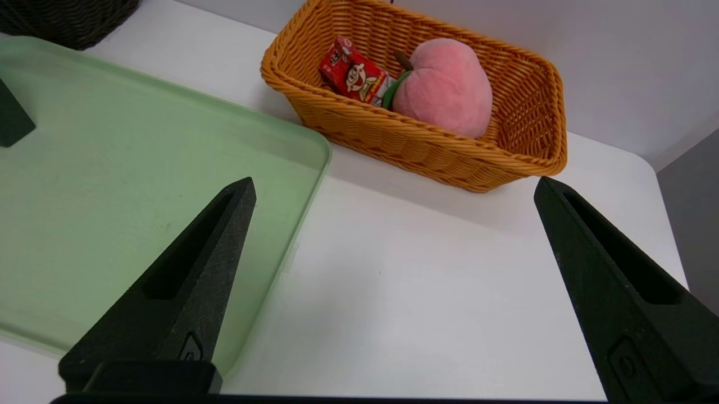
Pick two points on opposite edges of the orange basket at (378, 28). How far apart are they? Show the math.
Physical span ≈ 29.0 cm
Opposite edges: (271, 44), (566, 143)
Span in the image = √((566 - 271)² + (143 - 44)²) = 311 px
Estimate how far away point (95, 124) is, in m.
0.358
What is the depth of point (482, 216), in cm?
38.3
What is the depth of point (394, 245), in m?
0.344
